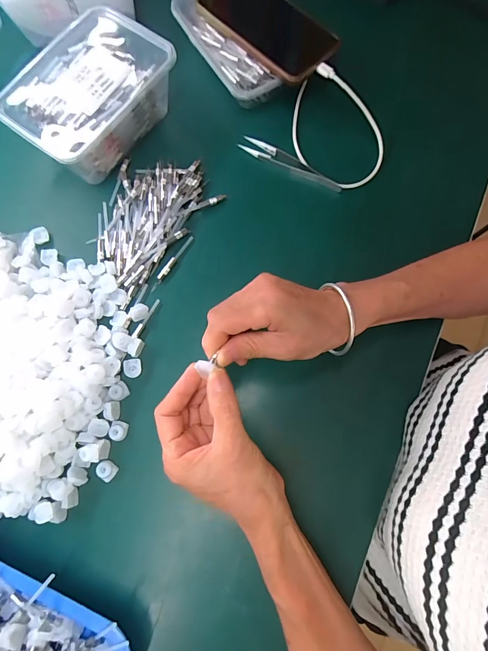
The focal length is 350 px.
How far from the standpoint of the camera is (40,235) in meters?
0.395

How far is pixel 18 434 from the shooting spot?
302mm

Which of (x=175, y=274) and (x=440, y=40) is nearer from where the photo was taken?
(x=175, y=274)

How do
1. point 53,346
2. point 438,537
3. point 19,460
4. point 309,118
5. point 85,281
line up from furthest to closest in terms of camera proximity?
1. point 309,118
2. point 85,281
3. point 53,346
4. point 19,460
5. point 438,537

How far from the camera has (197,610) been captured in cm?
29.2

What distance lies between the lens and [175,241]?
1.270ft

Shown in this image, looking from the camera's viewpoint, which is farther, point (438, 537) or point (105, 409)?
point (105, 409)

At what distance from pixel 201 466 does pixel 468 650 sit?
0.184 meters

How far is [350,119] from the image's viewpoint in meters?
0.441

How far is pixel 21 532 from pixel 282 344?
0.293 m

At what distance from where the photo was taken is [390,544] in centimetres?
25.8

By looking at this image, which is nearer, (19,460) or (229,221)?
(19,460)

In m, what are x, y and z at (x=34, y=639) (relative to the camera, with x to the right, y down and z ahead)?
(-0.165, 0.247, 0.249)

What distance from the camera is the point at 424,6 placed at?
478mm

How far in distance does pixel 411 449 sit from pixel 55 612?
1.063 feet

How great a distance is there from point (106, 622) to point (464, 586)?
0.859ft

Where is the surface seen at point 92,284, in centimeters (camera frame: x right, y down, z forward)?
(-16.0, -4.1, 37.2)

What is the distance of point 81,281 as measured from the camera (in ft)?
1.211

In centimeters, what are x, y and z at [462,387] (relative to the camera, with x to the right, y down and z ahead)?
(16.3, 4.7, 26.2)

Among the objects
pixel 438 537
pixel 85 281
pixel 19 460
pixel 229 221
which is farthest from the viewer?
pixel 229 221

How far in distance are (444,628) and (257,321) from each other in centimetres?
22.2

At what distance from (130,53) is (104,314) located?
275 millimetres

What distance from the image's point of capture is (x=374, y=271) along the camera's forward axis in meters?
0.423
